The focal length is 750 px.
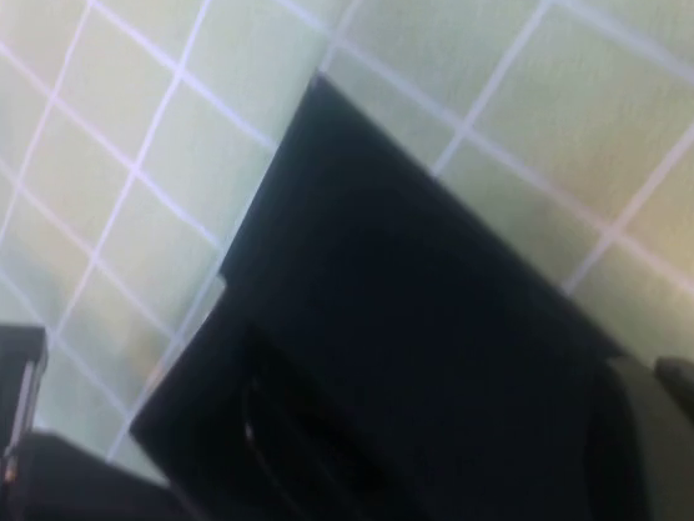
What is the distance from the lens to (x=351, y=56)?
0.223 metres

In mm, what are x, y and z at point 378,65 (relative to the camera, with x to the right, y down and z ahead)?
(9, -56, 219)

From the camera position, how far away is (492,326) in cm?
19.8

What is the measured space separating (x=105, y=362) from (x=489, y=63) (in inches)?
7.09

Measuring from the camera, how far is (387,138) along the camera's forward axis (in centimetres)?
21.9

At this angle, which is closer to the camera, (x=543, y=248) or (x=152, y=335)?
(x=543, y=248)

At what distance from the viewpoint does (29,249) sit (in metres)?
0.306

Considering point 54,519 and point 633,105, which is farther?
point 54,519

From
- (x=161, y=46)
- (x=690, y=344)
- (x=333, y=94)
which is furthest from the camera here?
(x=161, y=46)

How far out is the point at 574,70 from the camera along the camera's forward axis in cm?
19.1

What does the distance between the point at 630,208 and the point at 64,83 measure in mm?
208

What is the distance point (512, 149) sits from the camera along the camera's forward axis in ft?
0.657

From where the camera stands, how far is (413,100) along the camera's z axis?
0.214m

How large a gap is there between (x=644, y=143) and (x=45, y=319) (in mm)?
232

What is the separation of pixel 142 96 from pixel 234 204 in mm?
54

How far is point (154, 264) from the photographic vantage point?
272 millimetres

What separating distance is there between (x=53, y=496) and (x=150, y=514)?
28 millimetres

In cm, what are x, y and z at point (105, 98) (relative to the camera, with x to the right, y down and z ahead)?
(-8.6, -5.8, 27.7)

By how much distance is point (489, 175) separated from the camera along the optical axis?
0.669 feet

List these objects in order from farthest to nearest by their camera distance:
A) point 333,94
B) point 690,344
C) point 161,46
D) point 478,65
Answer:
point 161,46 > point 333,94 > point 478,65 > point 690,344

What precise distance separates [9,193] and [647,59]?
244mm

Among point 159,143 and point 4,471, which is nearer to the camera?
point 4,471

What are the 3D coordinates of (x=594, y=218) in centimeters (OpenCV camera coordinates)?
(6.2, -1.1, 19.0)
